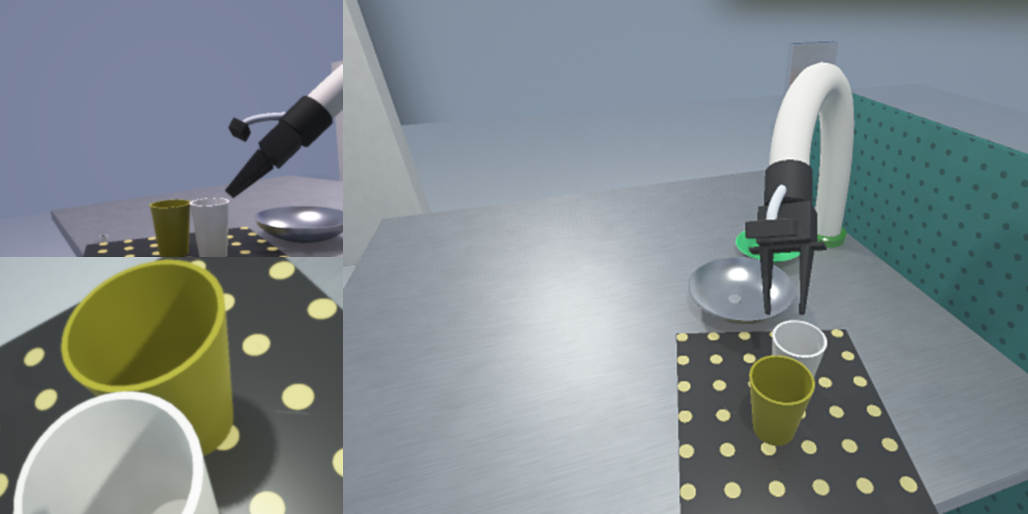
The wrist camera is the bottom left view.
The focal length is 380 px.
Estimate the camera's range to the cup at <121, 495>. 19.2 cm
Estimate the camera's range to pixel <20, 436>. 28.8 cm
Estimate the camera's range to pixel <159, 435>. 16.5 cm
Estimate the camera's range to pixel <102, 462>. 17.4 cm
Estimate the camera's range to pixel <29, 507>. 13.9 cm
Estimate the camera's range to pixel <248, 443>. 22.9 cm
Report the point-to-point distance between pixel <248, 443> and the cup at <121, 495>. 8.4 cm
